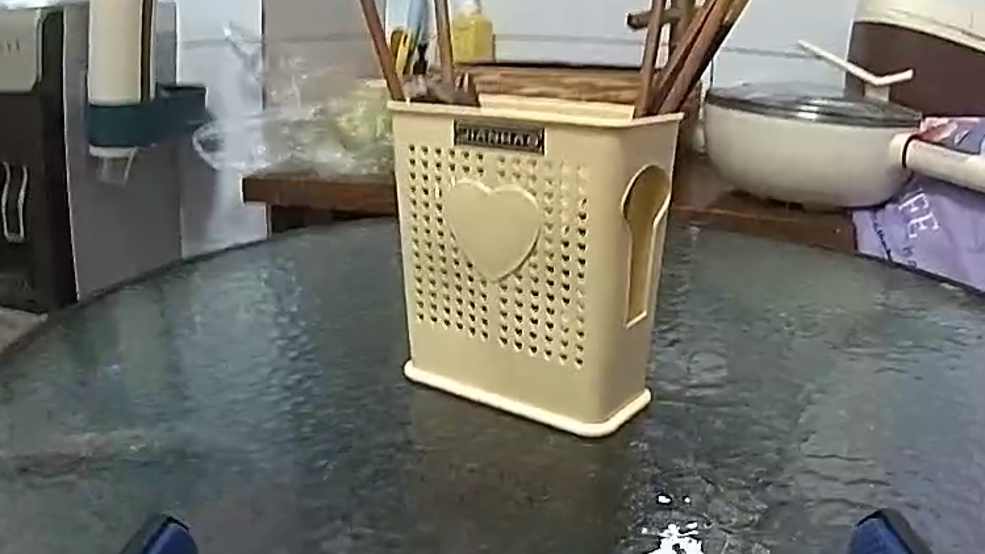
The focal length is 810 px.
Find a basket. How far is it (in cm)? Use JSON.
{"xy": [530, 209], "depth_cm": 38.3}
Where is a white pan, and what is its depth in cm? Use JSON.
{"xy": [808, 149], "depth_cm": 87.6}
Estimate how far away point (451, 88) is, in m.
0.452
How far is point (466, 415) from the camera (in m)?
0.422
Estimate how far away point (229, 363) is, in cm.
48.1
